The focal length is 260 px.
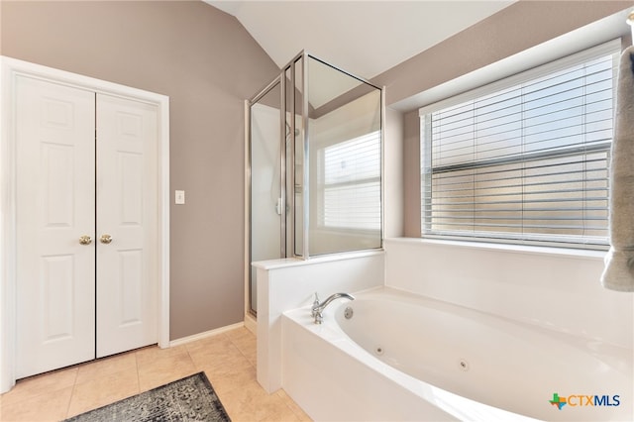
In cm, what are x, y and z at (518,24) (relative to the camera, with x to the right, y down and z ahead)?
(110, -102, 141)

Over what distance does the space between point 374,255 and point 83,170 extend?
219 centimetres

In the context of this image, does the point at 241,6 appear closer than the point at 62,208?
No

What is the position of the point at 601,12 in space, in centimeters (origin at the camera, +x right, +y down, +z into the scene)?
(128, -90, 116)

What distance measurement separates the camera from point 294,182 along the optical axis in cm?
186

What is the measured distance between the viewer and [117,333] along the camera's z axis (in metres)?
1.90

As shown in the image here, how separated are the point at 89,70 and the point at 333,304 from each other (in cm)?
228

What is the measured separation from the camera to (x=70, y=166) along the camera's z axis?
1.74m

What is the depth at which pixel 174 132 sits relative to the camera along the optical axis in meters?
2.08

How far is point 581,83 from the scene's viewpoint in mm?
1422

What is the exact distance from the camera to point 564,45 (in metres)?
1.34

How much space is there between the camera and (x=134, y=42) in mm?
1926

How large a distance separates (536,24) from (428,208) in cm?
127

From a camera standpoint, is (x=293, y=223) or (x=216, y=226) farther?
(x=216, y=226)

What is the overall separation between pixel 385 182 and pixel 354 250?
0.65m

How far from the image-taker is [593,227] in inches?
54.5

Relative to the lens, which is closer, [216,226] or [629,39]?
[629,39]

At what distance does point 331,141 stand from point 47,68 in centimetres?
190

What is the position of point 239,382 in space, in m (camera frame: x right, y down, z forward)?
(-0.48, 1.07, 1.60)

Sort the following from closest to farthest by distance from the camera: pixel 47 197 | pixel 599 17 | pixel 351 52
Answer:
pixel 599 17
pixel 47 197
pixel 351 52

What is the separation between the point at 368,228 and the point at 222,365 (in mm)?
1471

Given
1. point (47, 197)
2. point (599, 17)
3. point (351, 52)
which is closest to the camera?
point (599, 17)

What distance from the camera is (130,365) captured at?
1787mm
